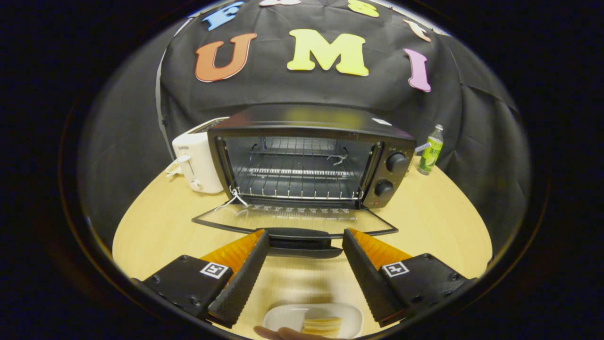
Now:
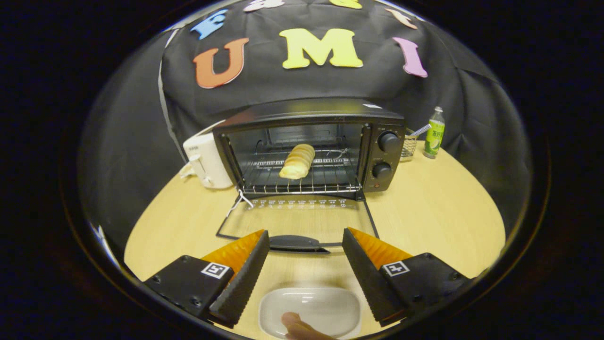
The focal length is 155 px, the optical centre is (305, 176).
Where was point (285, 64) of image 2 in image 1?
[289, 65]
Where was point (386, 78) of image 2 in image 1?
[389, 90]
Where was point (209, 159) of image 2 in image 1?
[200, 161]
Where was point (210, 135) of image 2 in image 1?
[204, 135]
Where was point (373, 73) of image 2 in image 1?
[376, 83]
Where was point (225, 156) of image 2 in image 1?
[219, 160]
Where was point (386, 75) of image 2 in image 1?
[389, 87]
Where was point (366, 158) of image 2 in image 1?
[372, 176]
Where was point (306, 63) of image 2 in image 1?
[311, 66]
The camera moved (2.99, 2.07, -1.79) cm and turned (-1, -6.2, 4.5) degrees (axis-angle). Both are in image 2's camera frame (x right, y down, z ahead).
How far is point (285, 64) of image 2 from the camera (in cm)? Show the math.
Match in image 1: (289, 65)
Lens distortion: too large to triangulate
Depth ≈ 46.4 cm
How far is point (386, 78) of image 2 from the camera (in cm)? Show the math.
Match in image 1: (389, 90)
Lens distortion: too large to triangulate
Depth ≈ 46.2 cm
